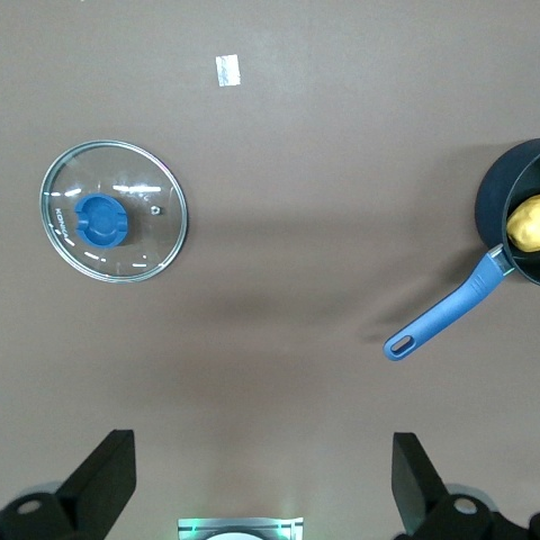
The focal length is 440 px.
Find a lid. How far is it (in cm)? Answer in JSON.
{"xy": [144, 242], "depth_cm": 53.1}
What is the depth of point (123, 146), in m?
0.49
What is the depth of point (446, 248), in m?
0.55
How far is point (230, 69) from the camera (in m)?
0.48
